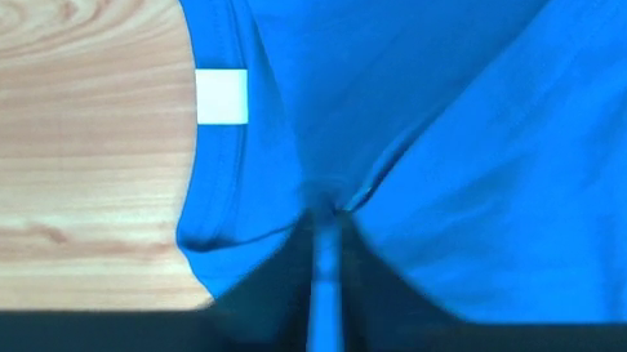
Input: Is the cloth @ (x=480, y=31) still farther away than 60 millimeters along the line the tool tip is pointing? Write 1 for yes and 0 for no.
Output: 1
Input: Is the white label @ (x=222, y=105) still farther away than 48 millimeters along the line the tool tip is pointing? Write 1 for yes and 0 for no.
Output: 1
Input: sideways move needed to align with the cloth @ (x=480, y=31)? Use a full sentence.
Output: The horizontal offset in the image from the tool tip to the cloth @ (x=480, y=31) is 6.8 centimeters to the right.
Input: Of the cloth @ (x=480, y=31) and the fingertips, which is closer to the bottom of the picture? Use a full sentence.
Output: The fingertips are closer to the bottom edge than the cloth @ (x=480, y=31).
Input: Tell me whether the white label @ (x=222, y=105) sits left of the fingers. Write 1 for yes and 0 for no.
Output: 1
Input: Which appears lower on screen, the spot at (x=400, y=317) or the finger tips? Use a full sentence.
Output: The spot at (x=400, y=317) is lower in the photo.
